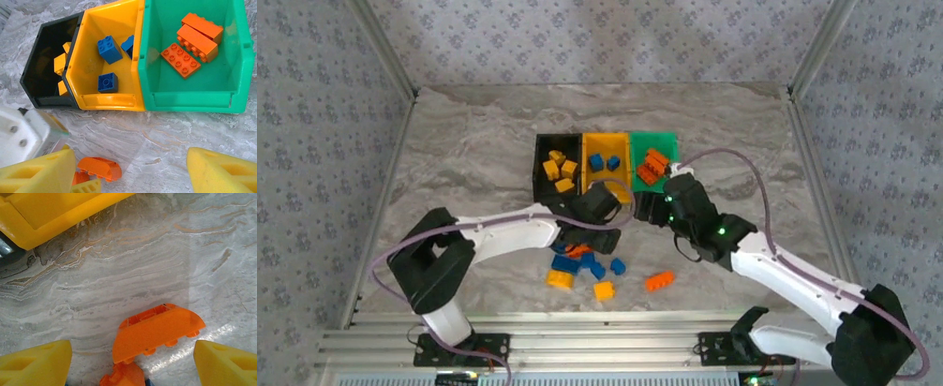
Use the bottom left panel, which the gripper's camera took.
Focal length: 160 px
Only counting the approach direction, the orange brick at pixel [156, 332] is forward of the fingertip plane by 0.4 inches.
The side offset from the fingertips to the yellow bin at pixel [60, 213] works out to 1.7 inches to the left.
The along-axis distance from the fingertips to the yellow bin at pixel [60, 213] works out to 1.4 inches.
